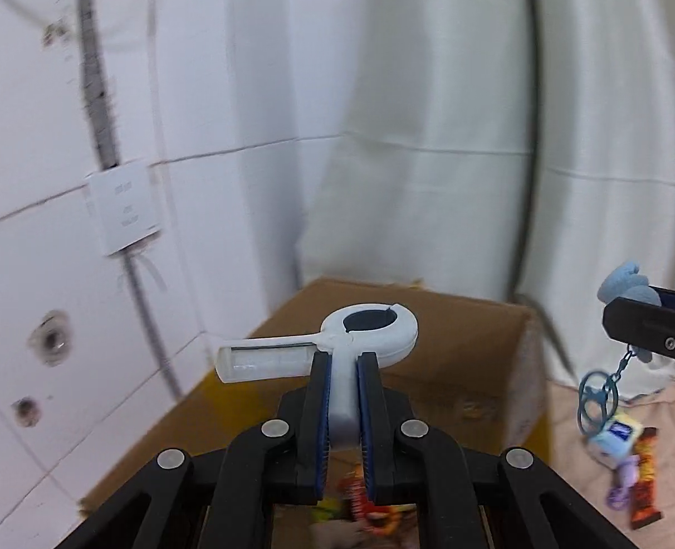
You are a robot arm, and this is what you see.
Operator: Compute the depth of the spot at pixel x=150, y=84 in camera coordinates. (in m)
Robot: 0.307m
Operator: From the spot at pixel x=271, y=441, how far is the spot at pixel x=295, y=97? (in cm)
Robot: 40.9cm
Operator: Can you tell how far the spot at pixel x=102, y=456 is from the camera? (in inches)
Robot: 11.1in
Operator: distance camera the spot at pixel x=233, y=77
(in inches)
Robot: 11.0in
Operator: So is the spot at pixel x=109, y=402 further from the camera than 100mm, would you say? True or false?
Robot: true
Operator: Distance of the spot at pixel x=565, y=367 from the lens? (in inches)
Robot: 14.5in
